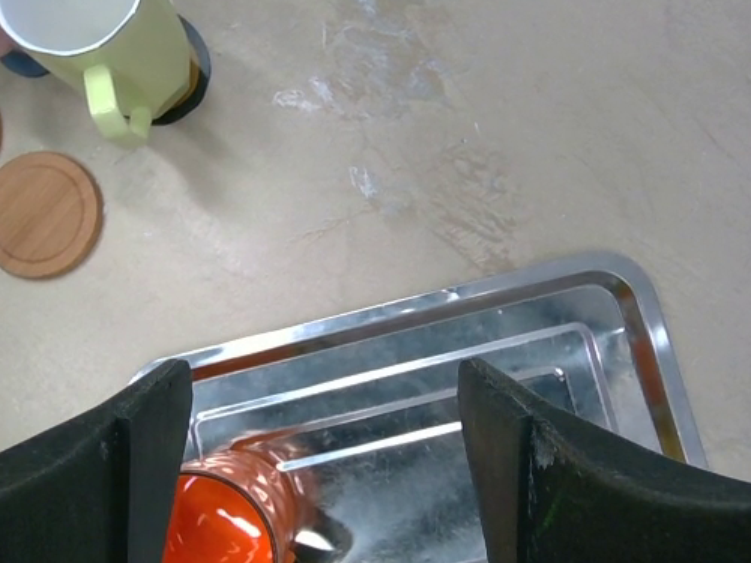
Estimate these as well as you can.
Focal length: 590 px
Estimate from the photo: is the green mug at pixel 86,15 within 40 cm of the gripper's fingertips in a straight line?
Yes
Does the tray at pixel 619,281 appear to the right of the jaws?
Yes
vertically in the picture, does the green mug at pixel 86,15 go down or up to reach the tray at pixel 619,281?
Down
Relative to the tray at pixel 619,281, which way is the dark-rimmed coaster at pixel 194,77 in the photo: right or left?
Left
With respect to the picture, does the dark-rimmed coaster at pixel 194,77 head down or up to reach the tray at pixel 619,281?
Down
